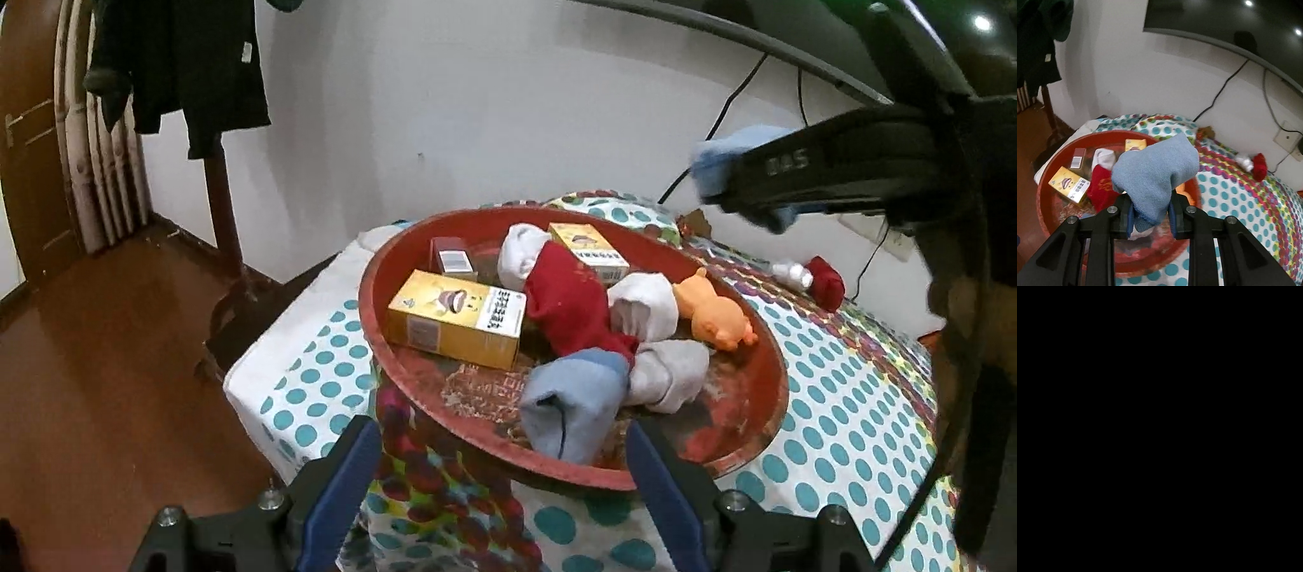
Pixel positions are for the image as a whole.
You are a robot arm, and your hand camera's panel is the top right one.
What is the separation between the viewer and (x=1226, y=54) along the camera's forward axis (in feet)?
1.022

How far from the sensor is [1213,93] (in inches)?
15.89

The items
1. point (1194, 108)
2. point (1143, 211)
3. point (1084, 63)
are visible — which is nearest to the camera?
point (1143, 211)

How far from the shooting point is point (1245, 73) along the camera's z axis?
311 millimetres

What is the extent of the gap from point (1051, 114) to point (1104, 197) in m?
0.937

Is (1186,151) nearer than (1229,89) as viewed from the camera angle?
Yes

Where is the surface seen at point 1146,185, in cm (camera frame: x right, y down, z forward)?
(-0.9, 2.9, 8.7)

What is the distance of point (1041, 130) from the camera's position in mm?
1146

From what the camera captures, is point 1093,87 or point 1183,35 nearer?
point 1183,35

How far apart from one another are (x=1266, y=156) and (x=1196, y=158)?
47.1 centimetres

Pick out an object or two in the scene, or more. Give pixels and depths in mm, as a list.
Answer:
- round red tray (1048, 211): 168 mm
- light-blue terry sock (1156, 173): 90 mm

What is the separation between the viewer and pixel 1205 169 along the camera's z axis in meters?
0.351

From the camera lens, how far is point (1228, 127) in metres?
0.432

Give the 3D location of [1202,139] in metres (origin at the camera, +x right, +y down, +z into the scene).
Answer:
(0.144, -0.012, 0.447)

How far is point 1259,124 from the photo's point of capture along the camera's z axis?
0.362m

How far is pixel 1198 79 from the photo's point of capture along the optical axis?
1.329 feet

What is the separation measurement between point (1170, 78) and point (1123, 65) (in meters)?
0.233
